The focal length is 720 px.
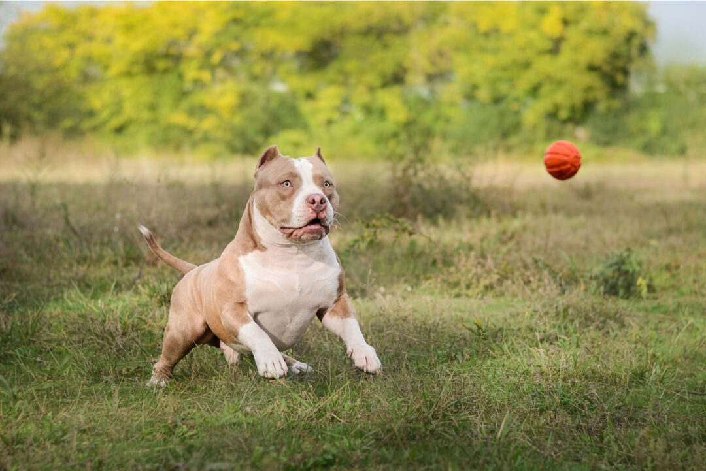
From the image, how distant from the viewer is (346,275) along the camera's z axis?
20.6 feet

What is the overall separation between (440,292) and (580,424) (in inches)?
111

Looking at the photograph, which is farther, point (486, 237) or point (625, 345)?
point (486, 237)

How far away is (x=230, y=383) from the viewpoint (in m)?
3.79

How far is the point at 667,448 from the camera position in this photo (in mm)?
3055

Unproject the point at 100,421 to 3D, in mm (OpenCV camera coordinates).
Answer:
(-1148, 843, 3293)

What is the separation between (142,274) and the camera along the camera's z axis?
20.5 ft

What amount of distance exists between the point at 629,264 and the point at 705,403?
96.9 inches

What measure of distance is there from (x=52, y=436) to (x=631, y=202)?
9762mm

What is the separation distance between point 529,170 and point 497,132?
9.02 m

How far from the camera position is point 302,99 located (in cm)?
2491

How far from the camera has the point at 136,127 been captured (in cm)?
2583

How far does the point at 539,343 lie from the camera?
4.24 m

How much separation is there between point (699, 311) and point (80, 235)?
18.8 ft

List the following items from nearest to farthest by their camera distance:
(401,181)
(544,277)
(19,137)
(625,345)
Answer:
(625,345) < (544,277) < (401,181) < (19,137)

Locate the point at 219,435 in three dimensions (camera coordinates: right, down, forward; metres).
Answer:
(-0.57, 0.85, 3.08)

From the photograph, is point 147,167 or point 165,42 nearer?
point 147,167

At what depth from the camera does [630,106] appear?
26453 millimetres

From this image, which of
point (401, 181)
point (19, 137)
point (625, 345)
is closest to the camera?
point (625, 345)

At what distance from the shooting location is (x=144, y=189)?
10.4m

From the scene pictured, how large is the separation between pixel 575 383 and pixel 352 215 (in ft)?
18.7

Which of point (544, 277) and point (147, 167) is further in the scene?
point (147, 167)

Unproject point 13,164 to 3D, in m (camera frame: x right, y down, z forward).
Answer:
(-6.58, -1.37, 14.05)
